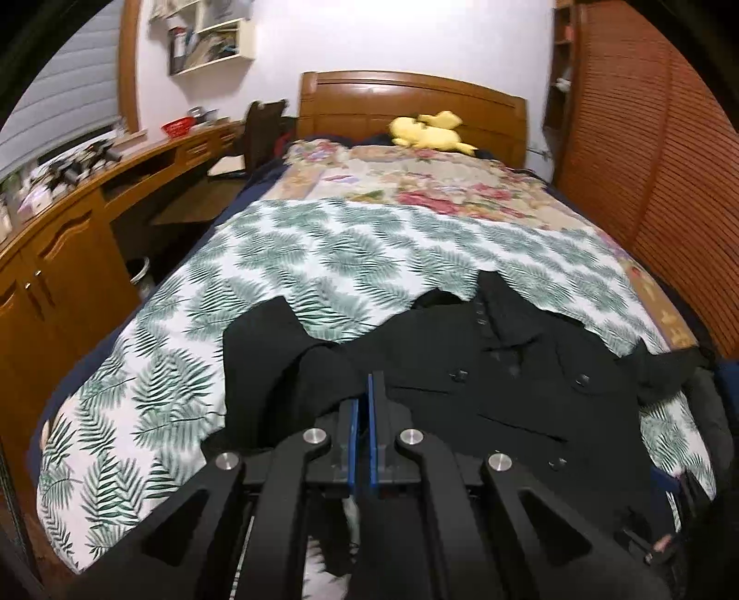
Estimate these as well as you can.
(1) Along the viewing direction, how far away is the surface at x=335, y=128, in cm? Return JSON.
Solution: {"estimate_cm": 144.5}
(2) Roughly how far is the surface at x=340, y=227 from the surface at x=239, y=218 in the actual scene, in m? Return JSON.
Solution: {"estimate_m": 0.322}
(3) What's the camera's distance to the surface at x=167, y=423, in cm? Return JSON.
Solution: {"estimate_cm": 26.2}
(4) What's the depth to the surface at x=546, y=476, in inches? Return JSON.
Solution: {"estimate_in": 9.3}
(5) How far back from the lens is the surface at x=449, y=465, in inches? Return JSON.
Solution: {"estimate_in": 2.4}
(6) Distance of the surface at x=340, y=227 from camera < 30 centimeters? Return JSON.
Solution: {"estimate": false}
